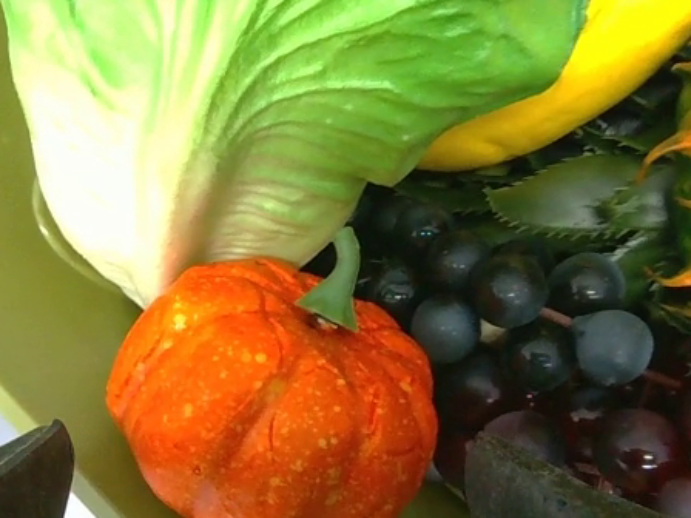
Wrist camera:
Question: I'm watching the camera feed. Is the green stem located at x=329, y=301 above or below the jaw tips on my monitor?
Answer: Above

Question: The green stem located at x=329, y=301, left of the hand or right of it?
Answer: Right

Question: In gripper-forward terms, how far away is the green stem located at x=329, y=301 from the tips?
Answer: 2.5 centimetres

